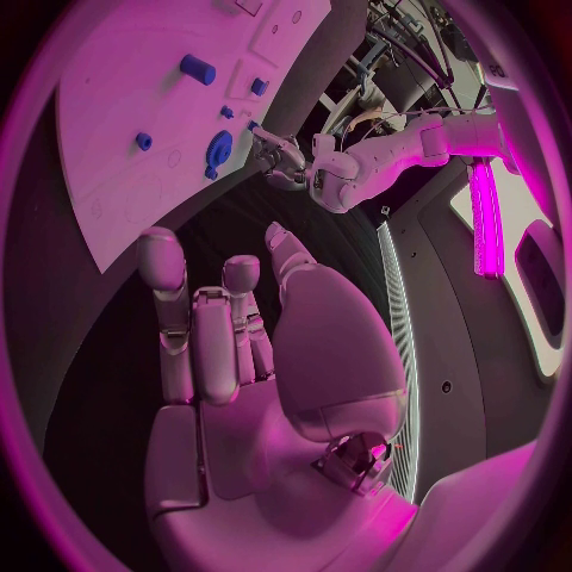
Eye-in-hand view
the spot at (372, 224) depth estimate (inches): 90.5
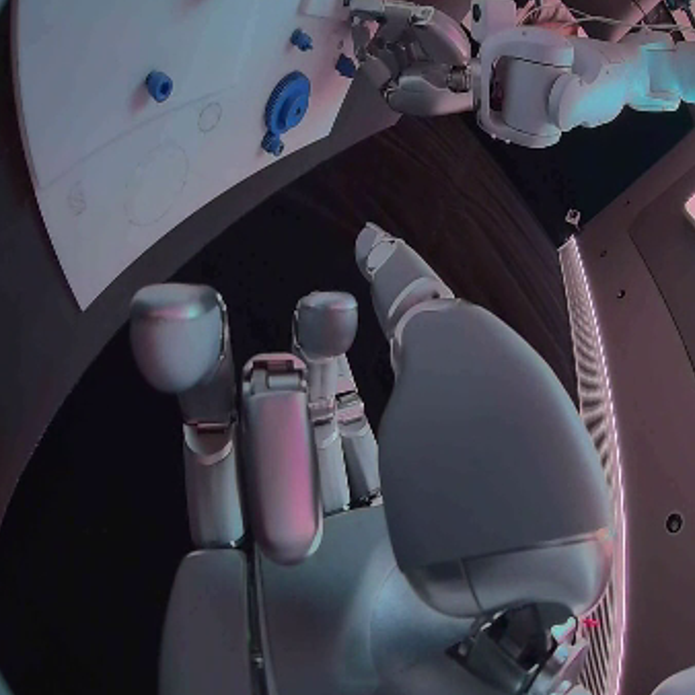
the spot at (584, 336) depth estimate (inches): 55.0
